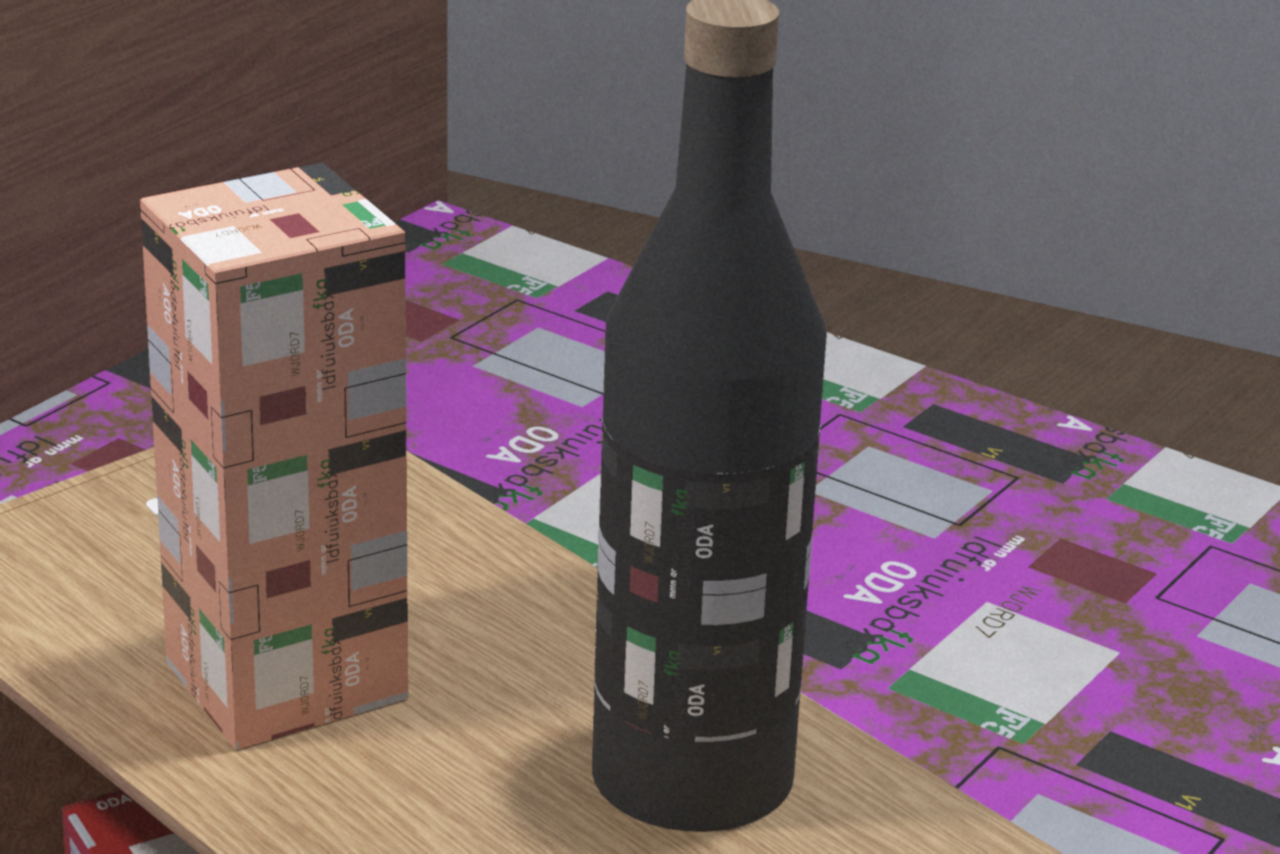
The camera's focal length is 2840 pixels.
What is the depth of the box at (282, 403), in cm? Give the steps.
True size ≈ 21.1 cm
Edge pixels: (269, 173), (301, 730)
Apparent size = √((301 - 269)² + (730 - 173)²) = 558 px
Distance from the camera = focal length · true size / apparent size = 2840 · 21.1 / 558 = 107.4 cm
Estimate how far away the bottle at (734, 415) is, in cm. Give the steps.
True size ≈ 7.4 cm
Edge pixels: (603, 411), (820, 419)
Apparent size = √((820 - 603)² + (419 - 411)²) = 217 px
Distance from the camera = focal length · true size / apparent size = 2840 · 7.4 / 217 = 96.8 cm
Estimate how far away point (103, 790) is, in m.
1.312
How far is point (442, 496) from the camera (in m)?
1.234
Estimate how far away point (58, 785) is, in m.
1.292
